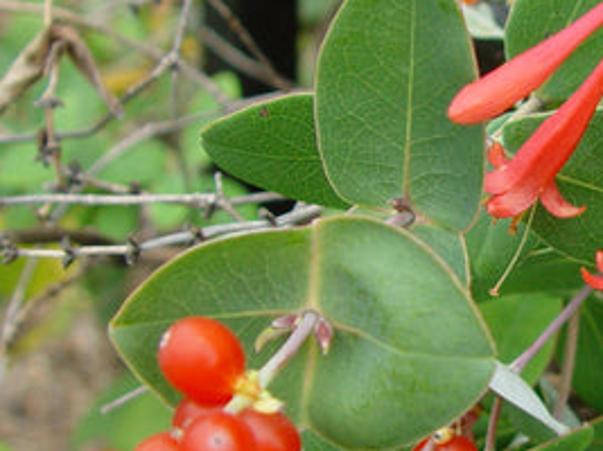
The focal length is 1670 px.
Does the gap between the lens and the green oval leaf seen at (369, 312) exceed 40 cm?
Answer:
No.
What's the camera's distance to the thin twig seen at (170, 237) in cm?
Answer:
27.5 cm.
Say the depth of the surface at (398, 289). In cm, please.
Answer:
20.8 cm.
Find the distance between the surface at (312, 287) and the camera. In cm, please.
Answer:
21.5 cm.
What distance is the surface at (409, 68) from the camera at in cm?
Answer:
22.5 cm.
